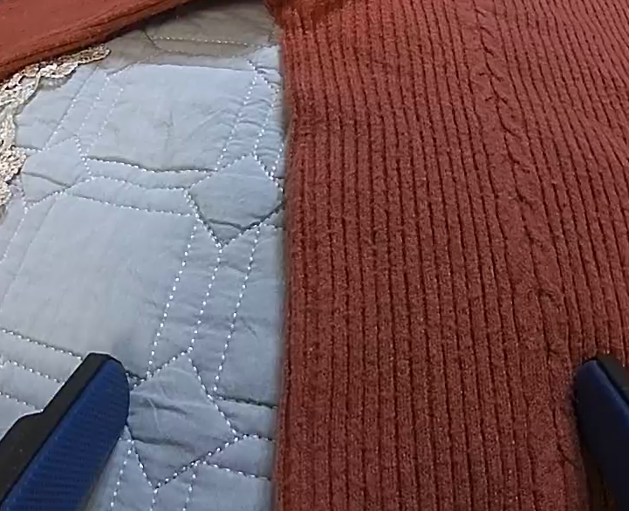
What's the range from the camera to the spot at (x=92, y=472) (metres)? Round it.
0.09
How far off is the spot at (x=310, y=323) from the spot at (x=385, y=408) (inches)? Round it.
1
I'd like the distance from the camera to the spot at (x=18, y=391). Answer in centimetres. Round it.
11
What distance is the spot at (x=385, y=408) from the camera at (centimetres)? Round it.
10
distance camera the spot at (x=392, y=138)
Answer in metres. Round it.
0.14
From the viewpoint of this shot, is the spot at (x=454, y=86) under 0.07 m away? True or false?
False
